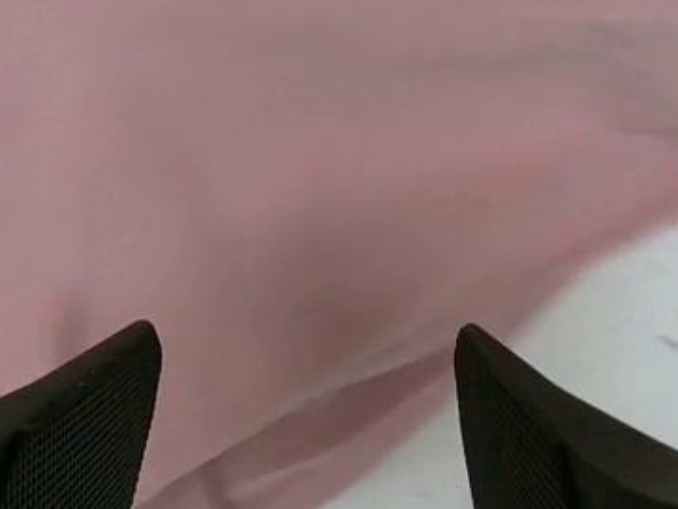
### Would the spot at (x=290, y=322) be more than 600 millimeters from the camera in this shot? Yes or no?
No.

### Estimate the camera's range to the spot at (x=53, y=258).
296 millimeters.

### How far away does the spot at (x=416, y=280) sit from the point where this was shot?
320 millimeters.

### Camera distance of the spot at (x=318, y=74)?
292 millimeters.

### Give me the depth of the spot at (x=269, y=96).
291 millimeters.

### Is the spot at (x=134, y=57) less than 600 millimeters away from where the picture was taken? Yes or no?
Yes.

